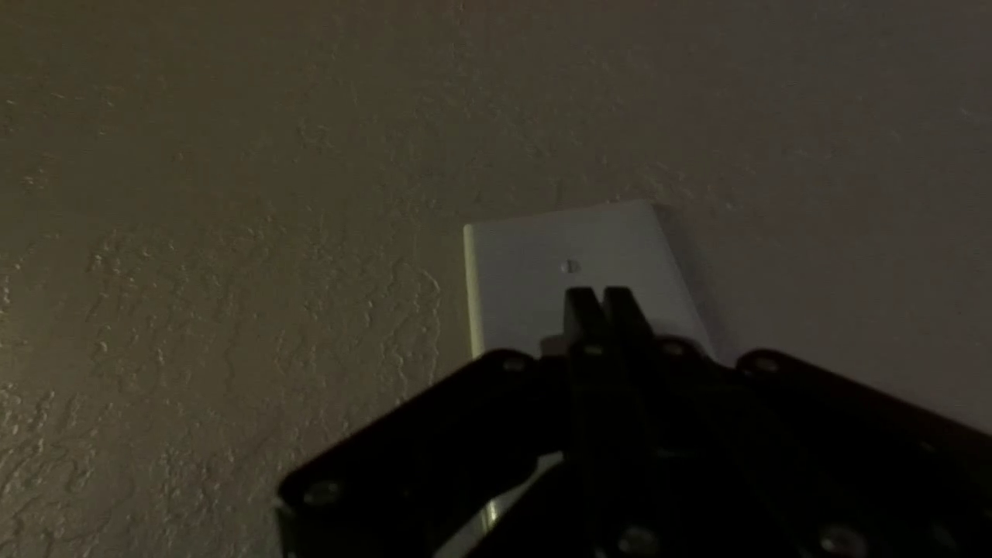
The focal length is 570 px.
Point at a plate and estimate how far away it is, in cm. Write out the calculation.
Pixel: (519, 280)
Edges: (468, 292), (682, 276)
Size in the image = sqrt((682 - 468)**2 + (292 - 276)**2) = 215 px
Physical size ~ 8.2 cm
Distance = focal length * physical size / size in the image = 570 * 8.2 / 215 = 21.7 cm
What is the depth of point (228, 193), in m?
0.283
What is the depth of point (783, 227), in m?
0.229
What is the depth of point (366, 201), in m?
0.267
